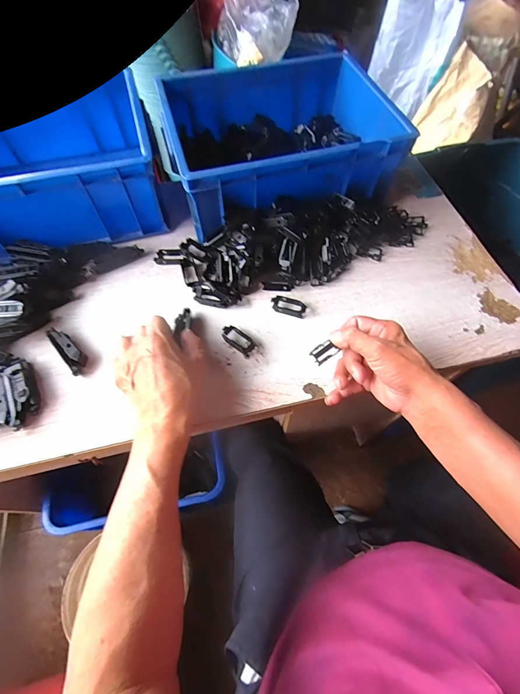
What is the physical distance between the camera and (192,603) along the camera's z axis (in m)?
0.835

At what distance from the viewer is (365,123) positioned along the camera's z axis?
57.5 cm

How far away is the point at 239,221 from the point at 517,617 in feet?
1.612

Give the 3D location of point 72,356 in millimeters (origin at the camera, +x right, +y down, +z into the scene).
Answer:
(-236, 12, 409)

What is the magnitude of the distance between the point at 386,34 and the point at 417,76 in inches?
9.40

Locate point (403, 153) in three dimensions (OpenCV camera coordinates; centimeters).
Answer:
(21.5, -29.0, 48.6)

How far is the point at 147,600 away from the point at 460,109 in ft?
5.549

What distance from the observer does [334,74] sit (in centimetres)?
59.6

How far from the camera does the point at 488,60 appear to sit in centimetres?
125.3

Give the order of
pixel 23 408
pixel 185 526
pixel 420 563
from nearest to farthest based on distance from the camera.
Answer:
pixel 420 563 → pixel 23 408 → pixel 185 526

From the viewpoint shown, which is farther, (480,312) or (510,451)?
(480,312)

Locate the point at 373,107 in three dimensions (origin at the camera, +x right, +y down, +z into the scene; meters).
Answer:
(0.191, -0.401, 0.543)

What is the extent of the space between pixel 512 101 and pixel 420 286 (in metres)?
1.764

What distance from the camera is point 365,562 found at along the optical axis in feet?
1.185

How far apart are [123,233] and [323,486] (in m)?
0.957

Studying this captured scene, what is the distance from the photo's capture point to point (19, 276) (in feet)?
1.427

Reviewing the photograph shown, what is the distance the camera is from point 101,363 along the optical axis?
0.425m

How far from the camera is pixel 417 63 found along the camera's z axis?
5.192ft

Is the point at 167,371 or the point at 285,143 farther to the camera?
the point at 285,143

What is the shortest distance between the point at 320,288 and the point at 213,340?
17.9 cm

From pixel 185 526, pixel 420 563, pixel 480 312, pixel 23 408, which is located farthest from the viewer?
pixel 185 526

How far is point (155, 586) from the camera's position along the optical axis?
27.4 cm

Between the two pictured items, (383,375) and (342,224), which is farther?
(342,224)
